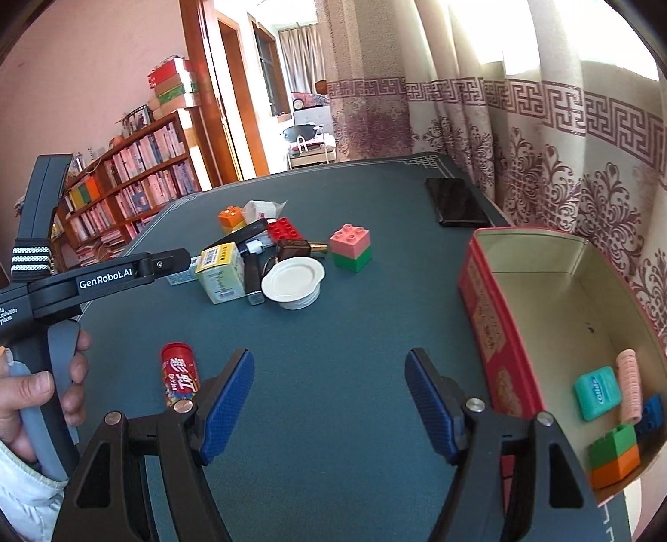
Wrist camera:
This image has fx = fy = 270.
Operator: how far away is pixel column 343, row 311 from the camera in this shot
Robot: 0.256 metres
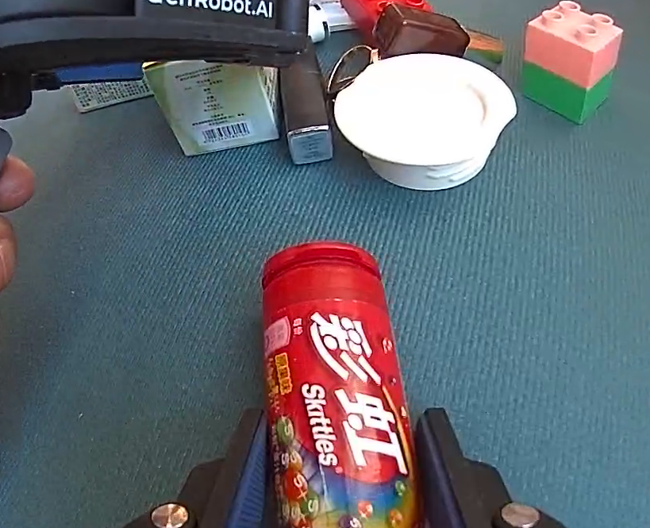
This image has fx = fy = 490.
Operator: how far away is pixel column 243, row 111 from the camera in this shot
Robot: 0.192 metres
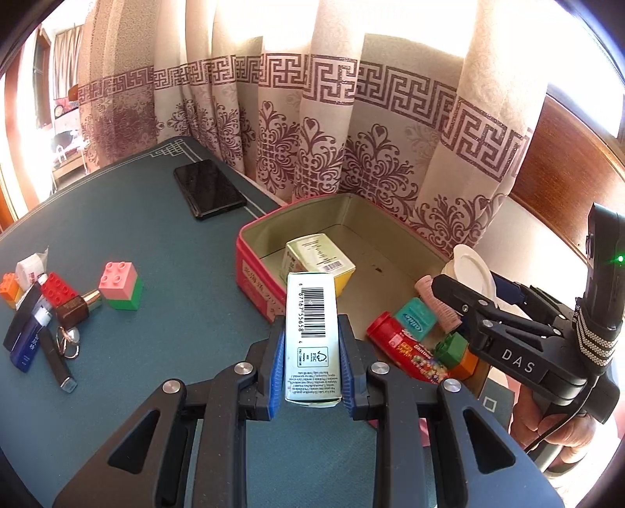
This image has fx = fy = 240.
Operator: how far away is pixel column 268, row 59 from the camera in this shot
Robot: 0.217 metres
